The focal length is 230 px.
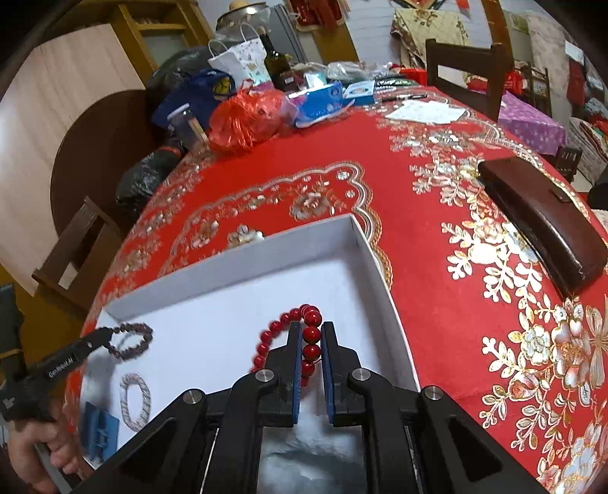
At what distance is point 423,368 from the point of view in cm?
11.8

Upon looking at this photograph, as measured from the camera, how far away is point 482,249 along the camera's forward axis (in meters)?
0.15

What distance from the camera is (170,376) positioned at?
16.8 centimetres

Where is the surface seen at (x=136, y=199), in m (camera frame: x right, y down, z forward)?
(-0.575, -0.240, 0.619)

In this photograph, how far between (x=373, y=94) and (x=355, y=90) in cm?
5.8

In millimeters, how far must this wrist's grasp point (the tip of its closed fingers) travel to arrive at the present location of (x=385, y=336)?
48

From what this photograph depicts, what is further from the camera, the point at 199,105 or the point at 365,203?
the point at 199,105

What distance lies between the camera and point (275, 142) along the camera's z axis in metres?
0.43

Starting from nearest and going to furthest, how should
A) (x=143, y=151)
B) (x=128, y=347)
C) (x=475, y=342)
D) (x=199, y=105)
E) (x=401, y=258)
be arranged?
(x=475, y=342), (x=401, y=258), (x=128, y=347), (x=199, y=105), (x=143, y=151)

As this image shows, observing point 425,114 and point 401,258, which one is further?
point 425,114

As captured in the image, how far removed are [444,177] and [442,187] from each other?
0.02 meters

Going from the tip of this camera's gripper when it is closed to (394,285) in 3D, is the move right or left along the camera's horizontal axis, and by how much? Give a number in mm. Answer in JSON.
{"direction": "right", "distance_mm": 62}

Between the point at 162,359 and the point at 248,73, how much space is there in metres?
0.93

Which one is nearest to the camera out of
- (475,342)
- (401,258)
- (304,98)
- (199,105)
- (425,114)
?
(475,342)

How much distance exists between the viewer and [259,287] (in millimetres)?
196

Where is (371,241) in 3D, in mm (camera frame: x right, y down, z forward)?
(54, -23, 190)

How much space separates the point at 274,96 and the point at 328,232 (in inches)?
19.57

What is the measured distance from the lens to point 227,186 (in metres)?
0.37

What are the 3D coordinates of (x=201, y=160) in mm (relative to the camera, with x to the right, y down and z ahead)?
(-303, -320, 582)

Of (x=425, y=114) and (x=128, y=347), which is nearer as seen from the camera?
(x=128, y=347)

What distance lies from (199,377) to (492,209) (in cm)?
29.5

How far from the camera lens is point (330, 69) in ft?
1.91

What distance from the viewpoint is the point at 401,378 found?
0.11 m

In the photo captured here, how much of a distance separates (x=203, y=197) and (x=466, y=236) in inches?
15.77

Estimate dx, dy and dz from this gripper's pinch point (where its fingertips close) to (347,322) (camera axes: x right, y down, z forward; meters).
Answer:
(0.027, -0.002, 0.023)

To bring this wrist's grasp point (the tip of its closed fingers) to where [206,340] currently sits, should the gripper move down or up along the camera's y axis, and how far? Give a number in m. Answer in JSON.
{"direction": "down", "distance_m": 0.023}

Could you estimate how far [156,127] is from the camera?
0.96 metres
